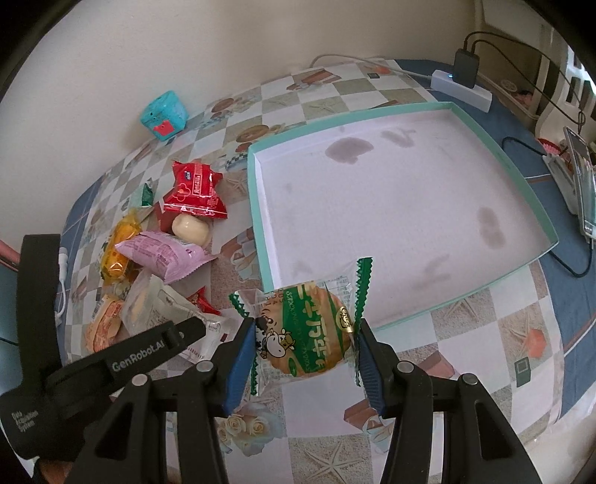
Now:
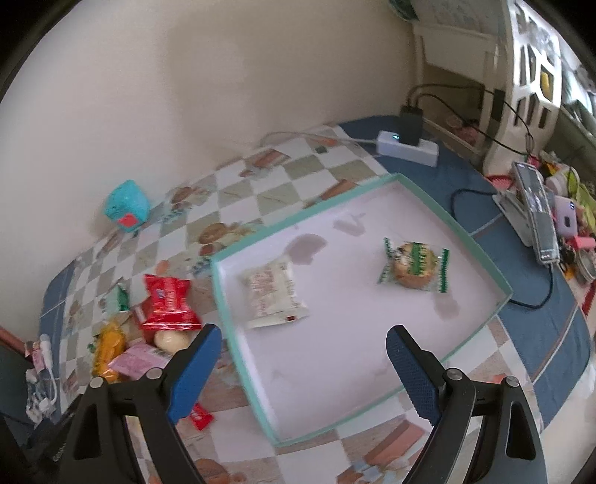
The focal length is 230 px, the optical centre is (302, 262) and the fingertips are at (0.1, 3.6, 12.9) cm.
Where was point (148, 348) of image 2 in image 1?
[162, 233]
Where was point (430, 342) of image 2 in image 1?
[472, 263]
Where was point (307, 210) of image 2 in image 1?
[355, 114]
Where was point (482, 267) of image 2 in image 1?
[530, 209]
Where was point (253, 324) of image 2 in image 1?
[282, 214]
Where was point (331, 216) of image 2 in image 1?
[380, 126]
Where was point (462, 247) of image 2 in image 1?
[510, 184]
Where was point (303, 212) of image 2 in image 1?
[350, 115]
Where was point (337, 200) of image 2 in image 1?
[387, 112]
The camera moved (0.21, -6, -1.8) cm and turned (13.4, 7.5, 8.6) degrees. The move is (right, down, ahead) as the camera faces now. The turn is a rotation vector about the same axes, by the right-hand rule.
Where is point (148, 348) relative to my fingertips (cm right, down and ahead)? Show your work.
In image 1: (162, 233)
Lens distortion: too large to triangulate
Estimated depth ≈ 21.5 cm
Right of the camera ≈ -18.4 cm
Down from the camera ≈ 10.2 cm
From the fingertips = (right, down, depth) - fingertips = (-18.4, 10.2, 21.5) - (0.1, 3.6, 12.9) = (-18.5, 6.6, 8.6) cm
Between the fingers? no
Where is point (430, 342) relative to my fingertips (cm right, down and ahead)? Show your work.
In image 1: (472, 263)
Lens distortion: too large to triangulate
Estimated depth ≈ 20.1 cm
Right of the camera ≈ 13.2 cm
Down from the camera ≈ 8.3 cm
From the fingertips = (right, down, depth) - fingertips = (13.2, 8.3, 20.1) - (0.1, 3.6, 12.9) = (13.1, 4.7, 7.2) cm
Between the fingers? no
